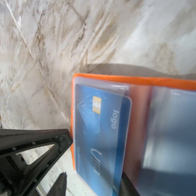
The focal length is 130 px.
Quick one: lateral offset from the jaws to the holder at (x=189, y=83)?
Right 5 centimetres.
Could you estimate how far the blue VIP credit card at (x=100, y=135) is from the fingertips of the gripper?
About 3 centimetres.
